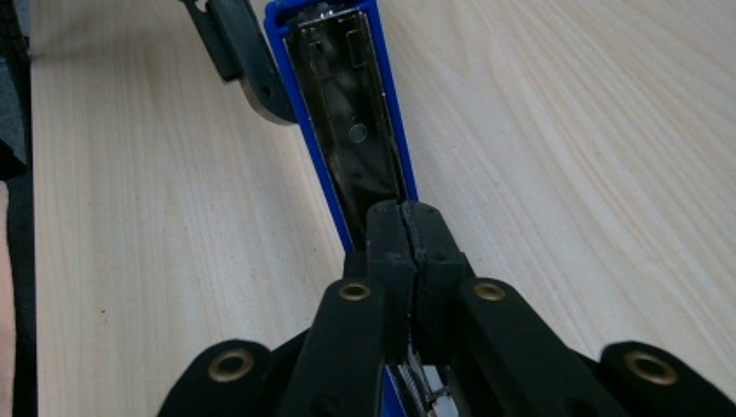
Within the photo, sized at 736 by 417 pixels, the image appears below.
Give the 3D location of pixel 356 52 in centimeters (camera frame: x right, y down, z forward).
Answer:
(-0.3, -3.8, 9.2)

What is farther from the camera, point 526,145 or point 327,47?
point 526,145

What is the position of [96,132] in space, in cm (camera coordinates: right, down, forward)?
(-15.0, -4.2, 20.8)

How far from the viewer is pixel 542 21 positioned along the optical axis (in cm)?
22.3

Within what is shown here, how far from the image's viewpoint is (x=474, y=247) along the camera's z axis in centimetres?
17.4

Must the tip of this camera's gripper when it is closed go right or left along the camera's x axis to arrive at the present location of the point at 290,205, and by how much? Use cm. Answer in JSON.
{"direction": "left", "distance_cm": 4.7}

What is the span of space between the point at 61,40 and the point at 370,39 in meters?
0.248

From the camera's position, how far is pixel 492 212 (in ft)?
0.590

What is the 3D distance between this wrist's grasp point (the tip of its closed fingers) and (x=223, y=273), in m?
0.101

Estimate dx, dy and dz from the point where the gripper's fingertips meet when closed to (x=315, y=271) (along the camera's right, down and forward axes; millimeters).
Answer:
(-33, 23, 60)

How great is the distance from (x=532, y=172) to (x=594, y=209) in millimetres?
33

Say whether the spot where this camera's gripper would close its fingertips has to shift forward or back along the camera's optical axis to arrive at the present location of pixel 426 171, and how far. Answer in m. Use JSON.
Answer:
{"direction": "forward", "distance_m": 0.077}

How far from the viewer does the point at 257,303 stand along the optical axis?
0.169 metres

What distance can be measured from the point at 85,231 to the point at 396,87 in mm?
176

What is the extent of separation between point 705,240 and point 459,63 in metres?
0.147

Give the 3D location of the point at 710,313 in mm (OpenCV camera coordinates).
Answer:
(145, 45, 159)

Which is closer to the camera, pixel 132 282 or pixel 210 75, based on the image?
pixel 132 282

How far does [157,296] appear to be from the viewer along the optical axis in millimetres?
172

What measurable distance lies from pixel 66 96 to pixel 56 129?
23 mm

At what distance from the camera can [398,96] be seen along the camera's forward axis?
8.17 inches

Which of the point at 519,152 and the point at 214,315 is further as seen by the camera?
the point at 519,152

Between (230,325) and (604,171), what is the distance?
0.192 metres

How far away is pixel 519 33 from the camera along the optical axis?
0.220 meters

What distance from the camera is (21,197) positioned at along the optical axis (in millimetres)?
207

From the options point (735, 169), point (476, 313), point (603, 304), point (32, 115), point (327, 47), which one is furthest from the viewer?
point (32, 115)

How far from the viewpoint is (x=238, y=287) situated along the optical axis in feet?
0.563

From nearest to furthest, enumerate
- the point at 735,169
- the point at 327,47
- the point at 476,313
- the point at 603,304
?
the point at 476,313 < the point at 327,47 < the point at 603,304 < the point at 735,169
